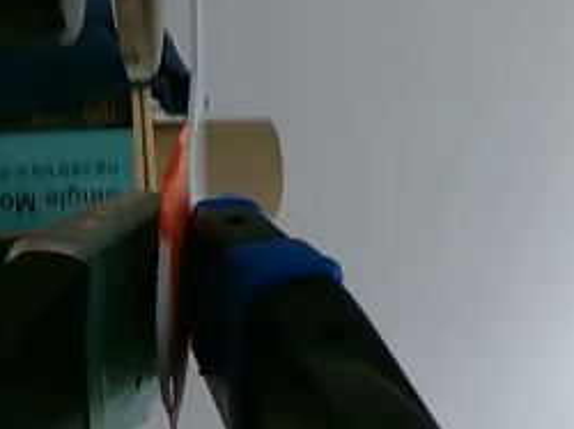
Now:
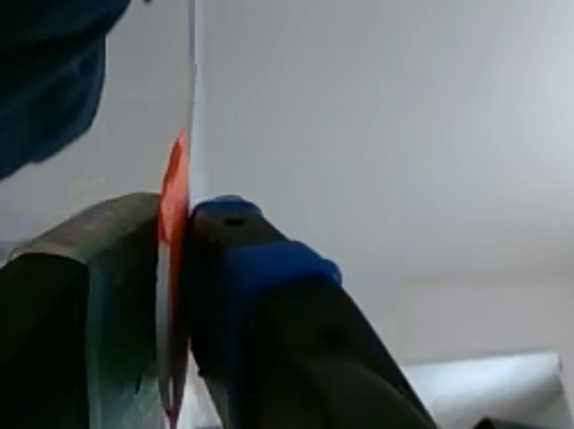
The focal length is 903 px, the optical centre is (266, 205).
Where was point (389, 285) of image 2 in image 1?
out of view
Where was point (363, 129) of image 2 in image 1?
out of view
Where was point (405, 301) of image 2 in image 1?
out of view
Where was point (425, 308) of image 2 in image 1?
out of view
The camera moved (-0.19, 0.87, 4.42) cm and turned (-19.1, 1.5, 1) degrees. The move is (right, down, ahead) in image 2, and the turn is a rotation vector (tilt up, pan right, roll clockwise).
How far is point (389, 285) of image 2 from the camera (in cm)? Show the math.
Same point in image 1: out of view, so can't triangulate
Estimated depth ≈ 247.0 cm
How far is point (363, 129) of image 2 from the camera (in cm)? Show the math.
Same point in image 1: out of view, so can't triangulate
Estimated depth ≈ 171.9 cm
